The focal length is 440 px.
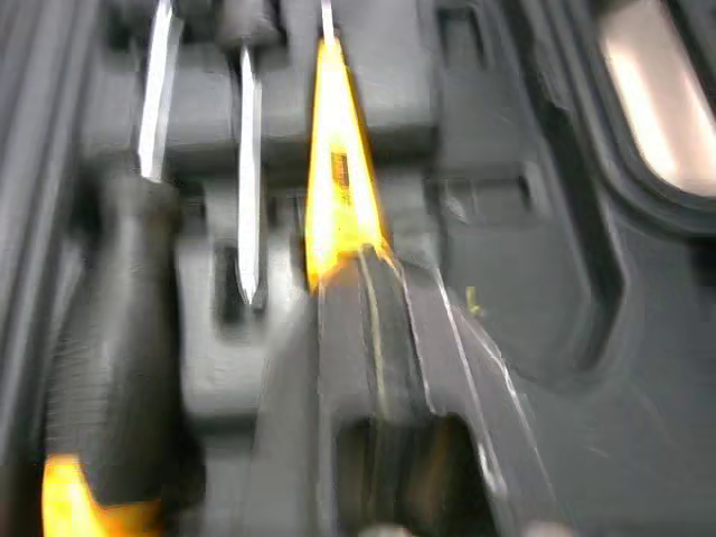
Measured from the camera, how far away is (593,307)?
10.1 centimetres

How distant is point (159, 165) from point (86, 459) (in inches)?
2.86

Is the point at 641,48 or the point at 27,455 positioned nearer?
the point at 27,455

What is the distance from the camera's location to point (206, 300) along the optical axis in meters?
0.099

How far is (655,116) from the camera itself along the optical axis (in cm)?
12.3

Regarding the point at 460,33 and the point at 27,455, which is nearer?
the point at 27,455

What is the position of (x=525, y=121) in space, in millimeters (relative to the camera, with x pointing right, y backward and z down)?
(45, -120, -40)

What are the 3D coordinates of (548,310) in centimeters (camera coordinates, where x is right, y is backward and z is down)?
(4.4, -10.1, 1.0)

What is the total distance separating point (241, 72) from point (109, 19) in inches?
2.13

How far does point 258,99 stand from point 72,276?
6.6 centimetres

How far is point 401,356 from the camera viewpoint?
0.204 feet

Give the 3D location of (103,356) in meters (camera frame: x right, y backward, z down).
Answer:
(-0.051, -0.087, 0.018)

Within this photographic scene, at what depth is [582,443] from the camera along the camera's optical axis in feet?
0.280

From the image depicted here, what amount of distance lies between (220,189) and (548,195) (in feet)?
0.279

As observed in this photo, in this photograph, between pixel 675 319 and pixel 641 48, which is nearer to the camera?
pixel 675 319

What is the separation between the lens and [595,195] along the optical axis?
11.2 cm

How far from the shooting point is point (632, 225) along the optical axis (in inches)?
4.19

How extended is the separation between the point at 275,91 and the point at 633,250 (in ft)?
0.333

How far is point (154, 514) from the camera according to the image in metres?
0.082

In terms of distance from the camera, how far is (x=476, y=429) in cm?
5.5

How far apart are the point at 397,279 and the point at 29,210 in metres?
0.098
